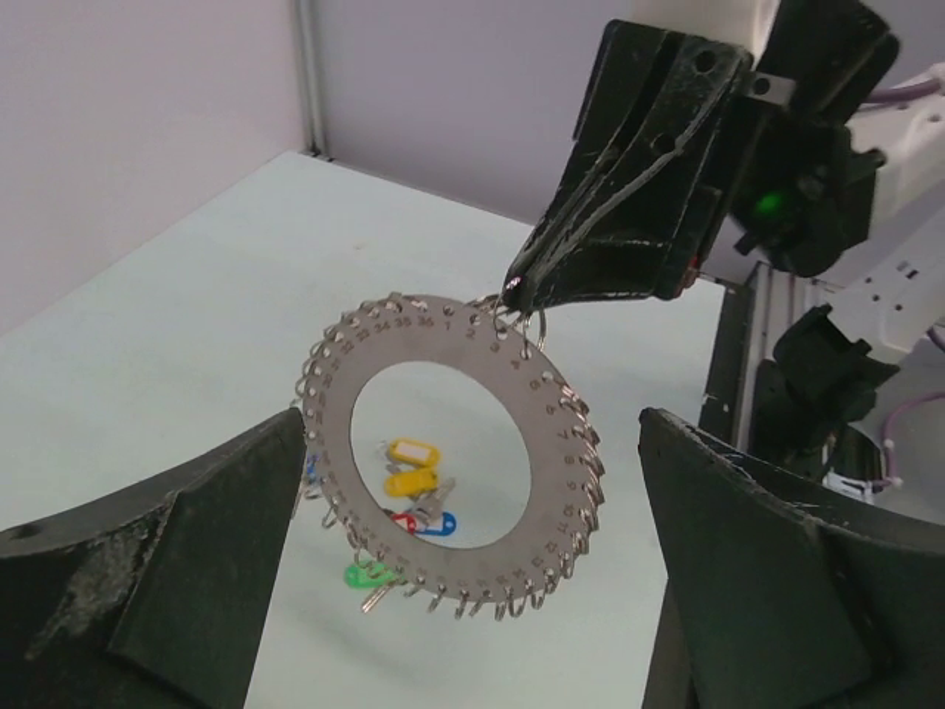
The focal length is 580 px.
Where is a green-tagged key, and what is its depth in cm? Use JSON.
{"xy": [356, 576], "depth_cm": 45.7}
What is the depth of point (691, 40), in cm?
21.6
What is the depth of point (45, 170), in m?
0.575
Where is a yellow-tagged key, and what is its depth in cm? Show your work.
Position in the image: (418, 480)
Opposite edges: (384, 488), (438, 477)
Size in pixels = sqrt((438 - 384)^2 + (488 - 477)^2) = 55 px
True size ≈ 4.9 cm
Depth = focal length * true size / size in pixels = 580 * 4.9 / 55 = 51.7 cm
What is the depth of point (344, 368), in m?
0.251
